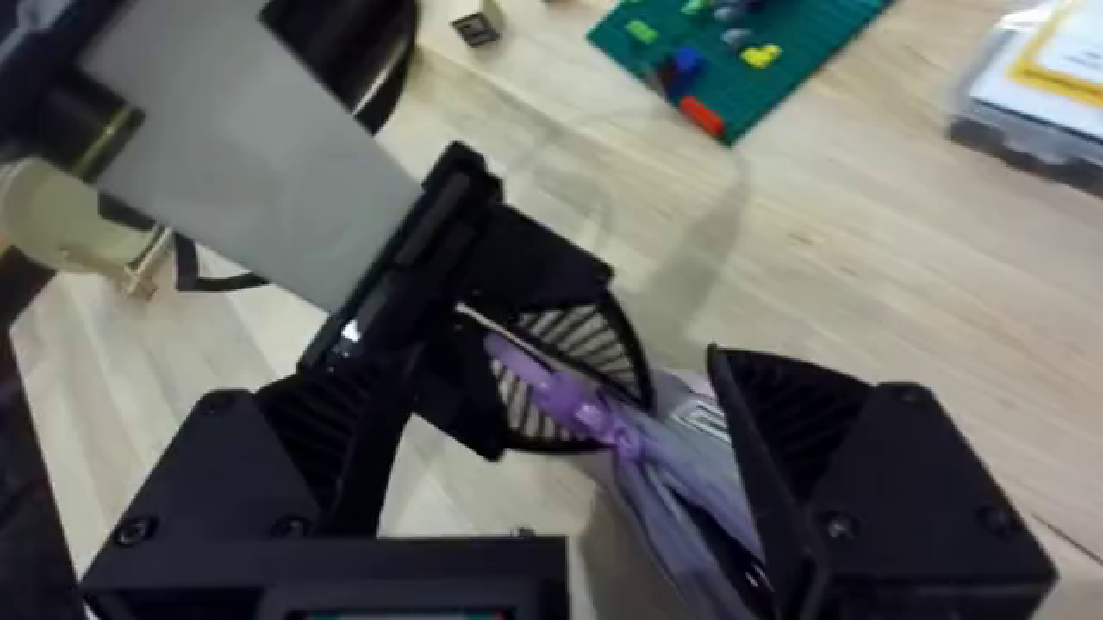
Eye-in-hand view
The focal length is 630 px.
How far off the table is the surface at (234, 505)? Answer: The surface at (234, 505) is 25.9 cm above the table.
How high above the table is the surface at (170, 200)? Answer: The surface at (170, 200) is 24.6 cm above the table.
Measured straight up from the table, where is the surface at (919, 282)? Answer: The surface at (919, 282) is 0.0 cm above the table.
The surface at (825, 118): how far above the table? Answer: Measured up from the table, the surface at (825, 118) is at 0.0 cm.
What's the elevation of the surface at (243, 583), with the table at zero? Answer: Relative to the table, the height of the surface at (243, 583) is 26.4 cm.
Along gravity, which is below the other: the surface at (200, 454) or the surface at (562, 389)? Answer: Of the surface at (200, 454) and the surface at (562, 389), the surface at (562, 389) is lower.
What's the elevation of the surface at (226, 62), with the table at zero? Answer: Relative to the table, the height of the surface at (226, 62) is 25.6 cm.
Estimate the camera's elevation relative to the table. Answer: The lens's height over the table is 32.5 cm.
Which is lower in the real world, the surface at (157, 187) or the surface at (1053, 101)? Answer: The one that's lower is the surface at (1053, 101).
